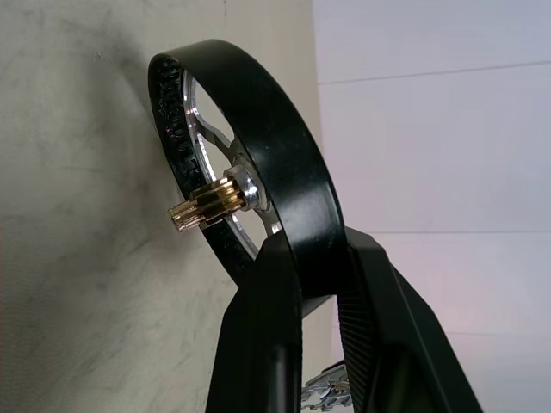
- From where this photo was taken, how far away is the spot at (x=39, y=226) in mm? Answer in JSON.
- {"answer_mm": 81}
- I want to know how far the spot at (x=100, y=23) is from the camera. Measure in mm. Answer in JSON.
- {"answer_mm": 105}
- From this vantage point, how far off is the spot at (x=196, y=58) in mm? Answer in JSON.
- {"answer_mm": 88}
- How far away does the spot at (x=325, y=179) sit from the point where this was shot in mm? Answer in JSON.
- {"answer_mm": 80}
